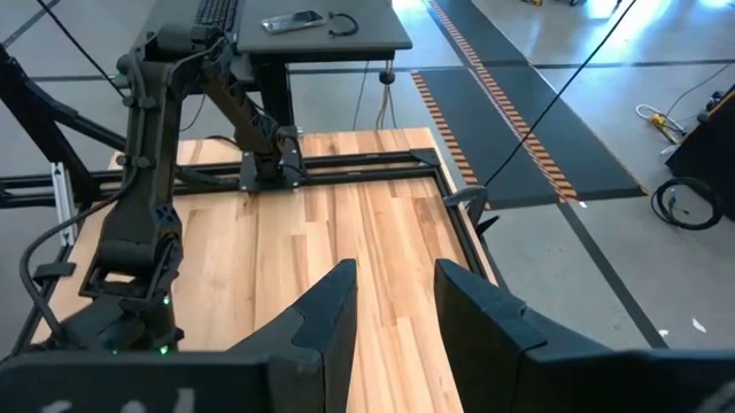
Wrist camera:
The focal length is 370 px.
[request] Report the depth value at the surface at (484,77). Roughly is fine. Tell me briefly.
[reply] Depth: 3.1 meters.
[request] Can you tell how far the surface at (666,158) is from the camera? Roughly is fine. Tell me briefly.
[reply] 2.5 meters from the camera.
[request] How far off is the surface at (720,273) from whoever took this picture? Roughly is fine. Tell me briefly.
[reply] Roughly 1.9 meters from the viewpoint.
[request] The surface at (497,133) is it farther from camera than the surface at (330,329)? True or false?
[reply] True.
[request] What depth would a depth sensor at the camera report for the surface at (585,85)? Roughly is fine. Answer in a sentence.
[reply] The surface at (585,85) sits about 3.1 meters away.
